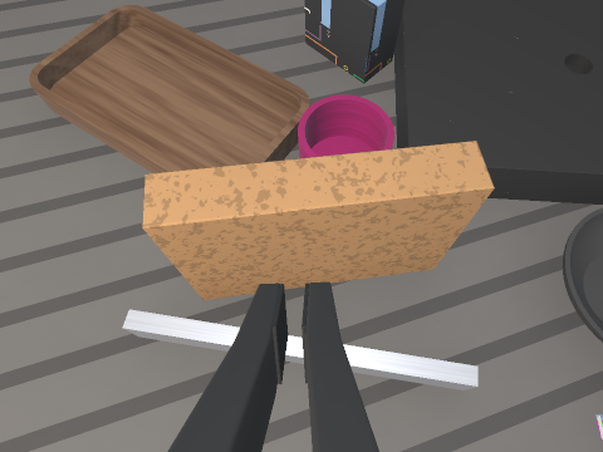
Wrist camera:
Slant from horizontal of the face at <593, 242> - 38°
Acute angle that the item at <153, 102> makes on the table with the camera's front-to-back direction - 53°
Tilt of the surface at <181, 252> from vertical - 0°
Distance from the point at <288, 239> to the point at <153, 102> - 189 mm
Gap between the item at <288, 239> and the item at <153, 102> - 34 mm
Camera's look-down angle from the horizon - 64°
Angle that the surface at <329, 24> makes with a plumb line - 0°
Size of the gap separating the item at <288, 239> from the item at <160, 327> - 16 mm
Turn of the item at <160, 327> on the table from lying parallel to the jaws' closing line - 10°
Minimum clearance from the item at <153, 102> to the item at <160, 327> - 77 mm
